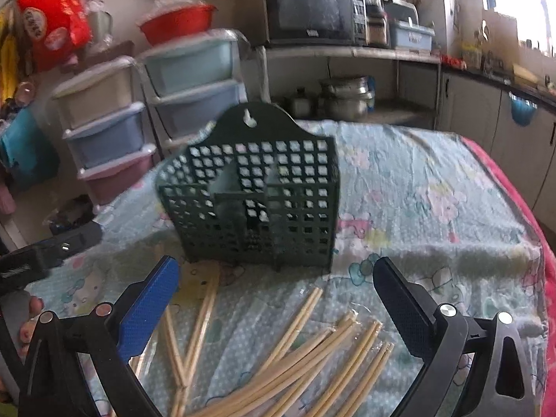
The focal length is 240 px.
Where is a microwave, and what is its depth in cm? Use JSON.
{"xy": [275, 11], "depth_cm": 64.0}
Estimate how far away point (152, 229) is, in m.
0.323
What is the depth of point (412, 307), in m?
0.068
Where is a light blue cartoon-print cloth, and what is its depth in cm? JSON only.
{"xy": [419, 201], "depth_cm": 31.1}
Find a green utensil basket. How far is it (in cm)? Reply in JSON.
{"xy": [285, 192], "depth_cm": 19.7}
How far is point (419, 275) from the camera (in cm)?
21.1
